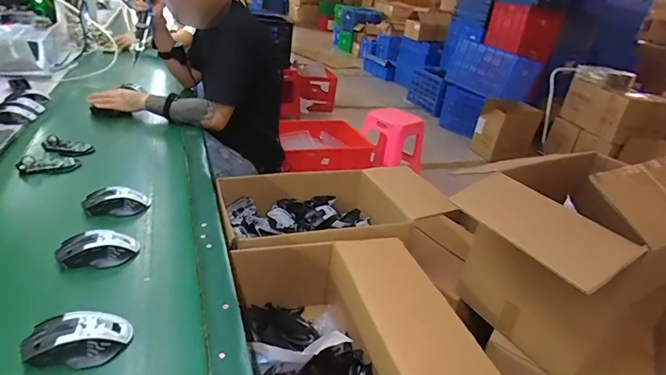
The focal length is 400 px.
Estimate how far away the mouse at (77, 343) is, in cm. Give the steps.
Opposite edges: (23, 340), (131, 340)
Actual span ≈ 13.7 cm
Span in the image = 131 - 23 = 108 px
Distance from the camera = focal length * actual span / span in the image = 400 * 13.7 / 108 = 50.7 cm
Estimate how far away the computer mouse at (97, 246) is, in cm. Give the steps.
Opposite edges: (56, 250), (139, 252)
Actual span ≈ 13.6 cm
Span in the image = sqrt((139 - 56)^2 + (252 - 250)^2) = 83 px
Distance from the camera = focal length * actual span / span in the image = 400 * 13.6 / 83 = 65.5 cm
